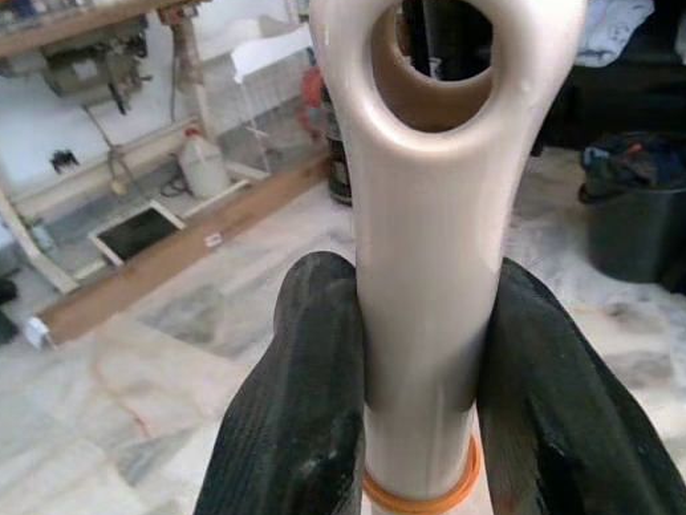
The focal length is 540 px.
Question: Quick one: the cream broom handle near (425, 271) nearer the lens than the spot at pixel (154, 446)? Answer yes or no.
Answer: yes

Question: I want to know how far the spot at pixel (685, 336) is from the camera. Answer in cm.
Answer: 103.7 cm

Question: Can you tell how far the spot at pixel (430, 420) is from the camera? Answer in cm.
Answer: 8.9 cm

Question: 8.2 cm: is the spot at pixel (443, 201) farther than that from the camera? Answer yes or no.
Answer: no

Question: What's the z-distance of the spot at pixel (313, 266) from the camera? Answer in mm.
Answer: 92 mm

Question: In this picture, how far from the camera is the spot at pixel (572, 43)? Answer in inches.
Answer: 2.3 in

